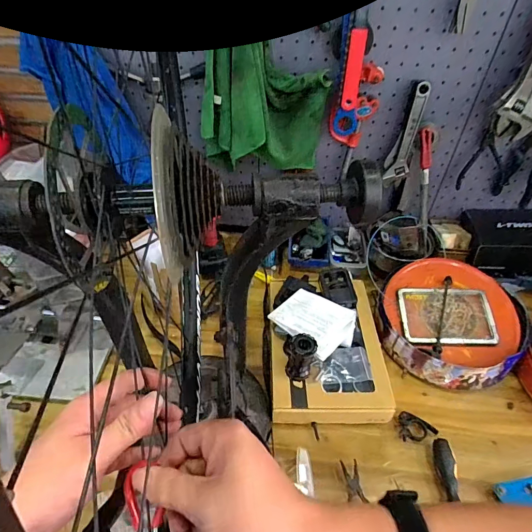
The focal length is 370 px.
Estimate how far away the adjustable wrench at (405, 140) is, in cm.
79.1
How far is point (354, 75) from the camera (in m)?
0.715
